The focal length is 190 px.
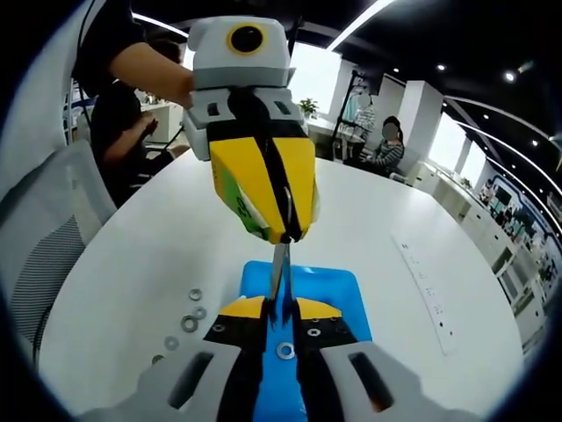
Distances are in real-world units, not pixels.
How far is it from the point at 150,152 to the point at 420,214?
53.99 inches

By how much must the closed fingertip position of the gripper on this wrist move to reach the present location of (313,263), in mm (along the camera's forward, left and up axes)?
(141, -44, -10)

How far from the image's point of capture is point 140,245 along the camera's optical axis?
0.212 metres

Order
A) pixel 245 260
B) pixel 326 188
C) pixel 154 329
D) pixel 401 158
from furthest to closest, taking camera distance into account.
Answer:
1. pixel 401 158
2. pixel 326 188
3. pixel 245 260
4. pixel 154 329

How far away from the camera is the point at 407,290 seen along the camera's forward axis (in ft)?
0.805

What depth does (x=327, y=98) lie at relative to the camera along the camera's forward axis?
358.0 centimetres

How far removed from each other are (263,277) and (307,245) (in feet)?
0.421

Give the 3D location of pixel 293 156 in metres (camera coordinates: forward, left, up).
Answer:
(0.079, -0.005, 0.026)

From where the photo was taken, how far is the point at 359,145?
7.002 feet

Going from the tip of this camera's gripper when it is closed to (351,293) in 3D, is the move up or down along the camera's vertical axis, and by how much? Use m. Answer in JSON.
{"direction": "down", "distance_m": 0.024}

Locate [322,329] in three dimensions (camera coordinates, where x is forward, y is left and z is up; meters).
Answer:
(0.072, -0.019, -0.052)

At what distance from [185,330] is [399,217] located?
55.1 cm

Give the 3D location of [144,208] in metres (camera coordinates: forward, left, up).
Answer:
(0.274, 0.252, 0.011)

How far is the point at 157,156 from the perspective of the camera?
734mm

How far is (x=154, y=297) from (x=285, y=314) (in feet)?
0.545

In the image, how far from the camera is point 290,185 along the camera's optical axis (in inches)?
2.79

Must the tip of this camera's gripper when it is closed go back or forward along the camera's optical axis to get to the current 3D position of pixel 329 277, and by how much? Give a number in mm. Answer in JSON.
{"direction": "forward", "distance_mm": 70}

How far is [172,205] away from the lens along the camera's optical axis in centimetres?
30.1

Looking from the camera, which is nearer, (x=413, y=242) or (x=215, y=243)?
(x=215, y=243)

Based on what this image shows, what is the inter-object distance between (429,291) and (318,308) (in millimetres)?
318

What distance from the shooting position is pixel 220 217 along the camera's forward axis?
1.003 feet

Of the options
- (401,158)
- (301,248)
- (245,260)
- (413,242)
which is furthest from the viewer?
(401,158)

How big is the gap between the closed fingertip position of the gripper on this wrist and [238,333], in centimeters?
6.5

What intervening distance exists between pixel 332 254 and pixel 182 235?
23.8 centimetres

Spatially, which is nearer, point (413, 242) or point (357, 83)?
point (413, 242)

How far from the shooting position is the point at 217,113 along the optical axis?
94 mm
